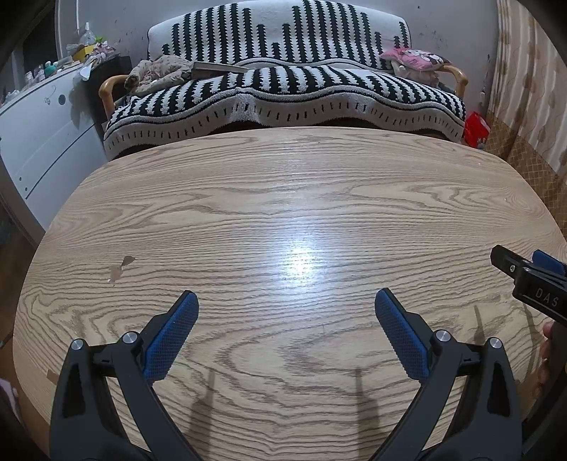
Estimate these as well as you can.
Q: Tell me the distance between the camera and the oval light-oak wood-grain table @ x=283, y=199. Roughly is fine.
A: 251 mm
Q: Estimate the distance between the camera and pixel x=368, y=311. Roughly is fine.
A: 162 mm
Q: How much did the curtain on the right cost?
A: Can't tell from the photo
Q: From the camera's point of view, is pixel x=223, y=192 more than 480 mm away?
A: No
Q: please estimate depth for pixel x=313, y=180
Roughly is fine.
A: 272 mm
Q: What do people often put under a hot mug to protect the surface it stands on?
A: A coaster
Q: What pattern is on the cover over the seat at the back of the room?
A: Black and white stripes
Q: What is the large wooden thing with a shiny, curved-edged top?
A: A table
